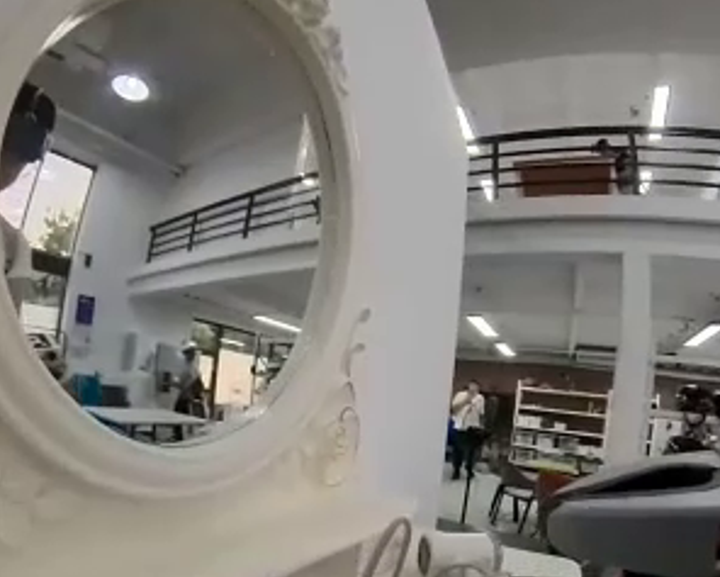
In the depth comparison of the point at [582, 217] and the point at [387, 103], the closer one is the point at [387, 103].
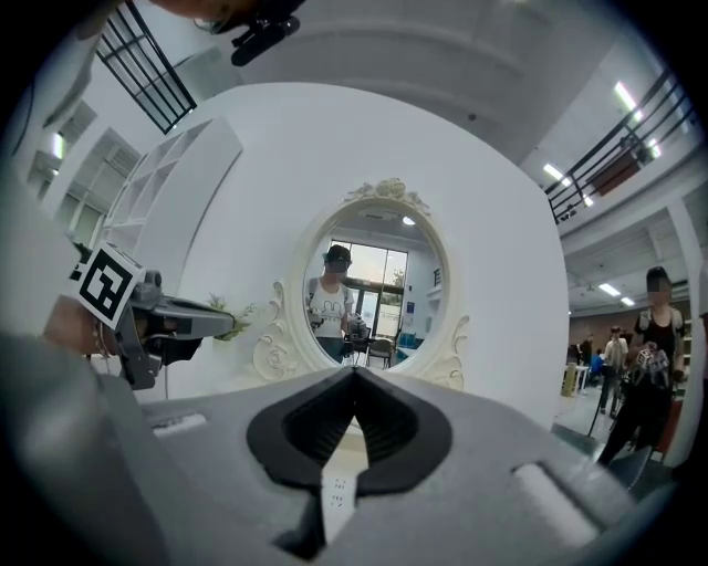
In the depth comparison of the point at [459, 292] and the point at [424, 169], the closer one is the point at [459, 292].
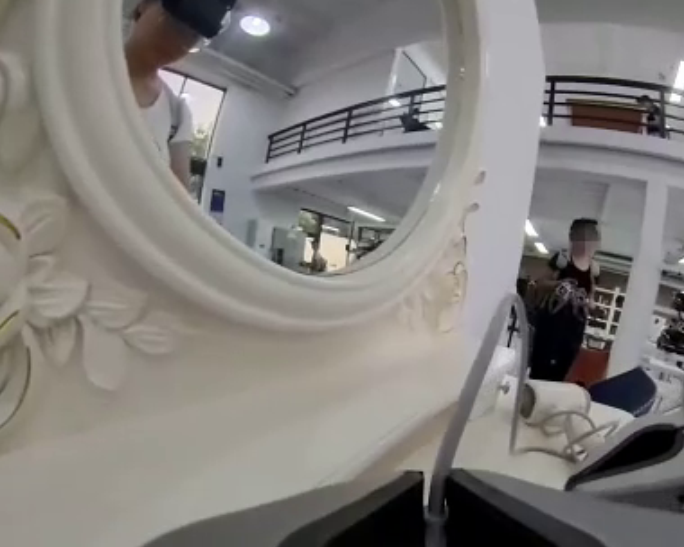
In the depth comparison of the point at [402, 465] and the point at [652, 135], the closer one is the point at [402, 465].
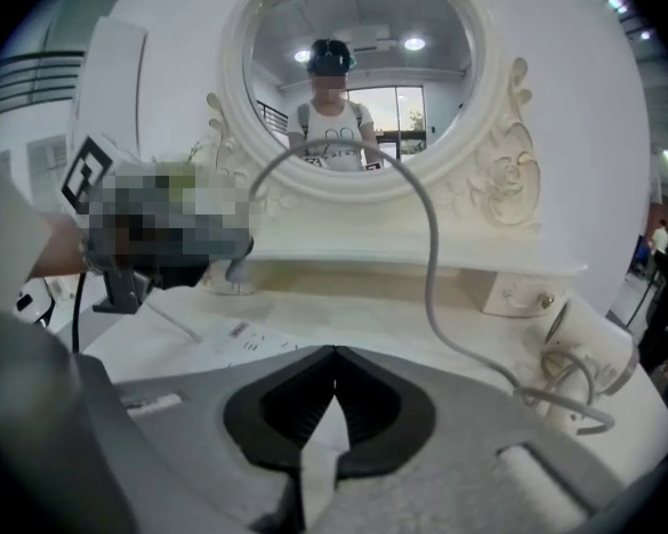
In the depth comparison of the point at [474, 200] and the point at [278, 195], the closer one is the point at [474, 200].
